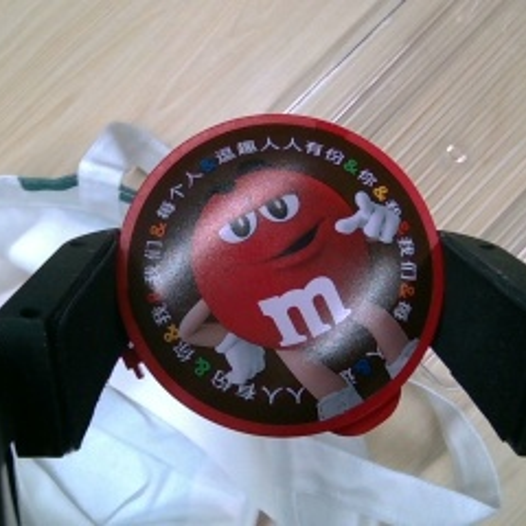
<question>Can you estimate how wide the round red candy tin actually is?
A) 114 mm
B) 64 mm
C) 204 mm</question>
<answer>B</answer>
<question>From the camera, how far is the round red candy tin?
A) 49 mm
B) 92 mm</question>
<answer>B</answer>
